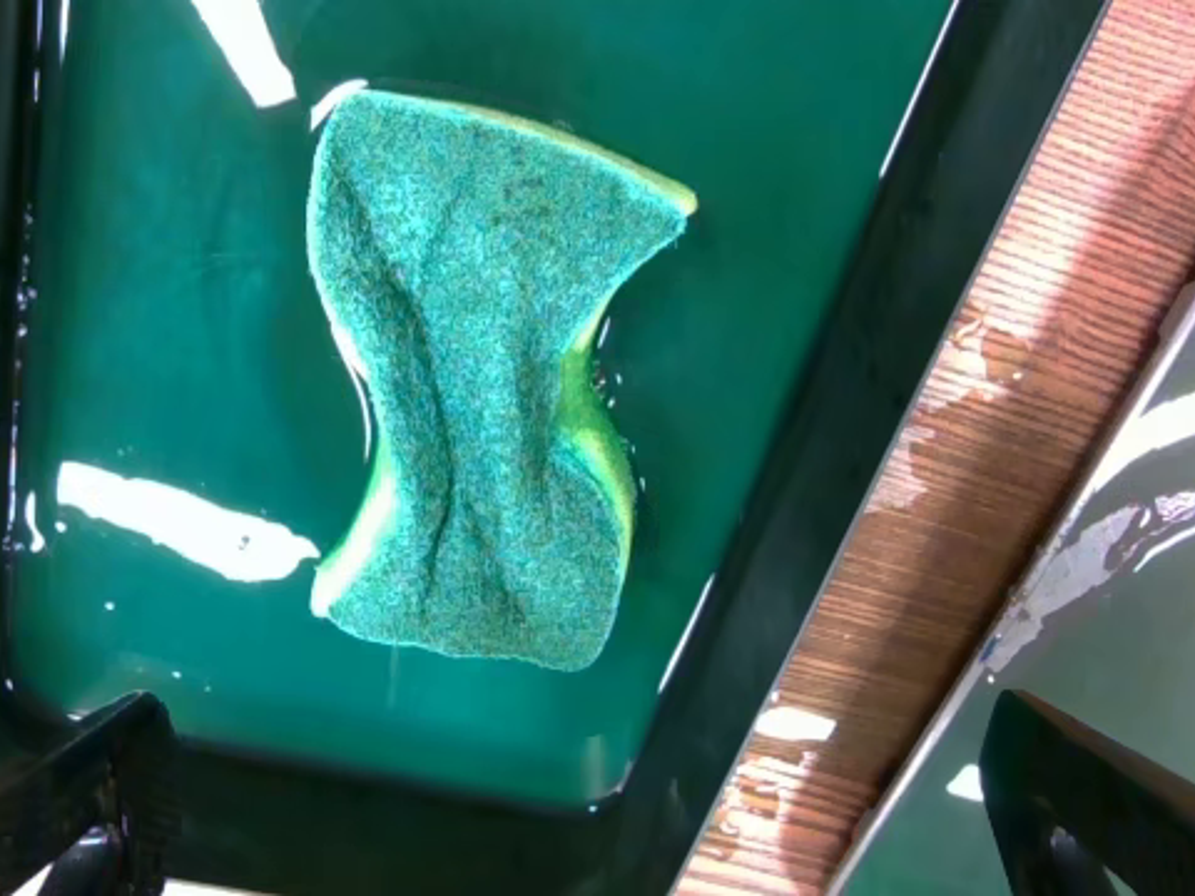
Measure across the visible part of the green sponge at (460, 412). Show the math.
True size ≈ 11.0 cm
Endpoints: (416, 646), (516, 120)
Apparent size = sqrt((516 - 416)^2 + (646 - 120)^2) = 535 px
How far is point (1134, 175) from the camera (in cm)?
18.2
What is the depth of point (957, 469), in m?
0.209
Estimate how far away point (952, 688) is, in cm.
23.6
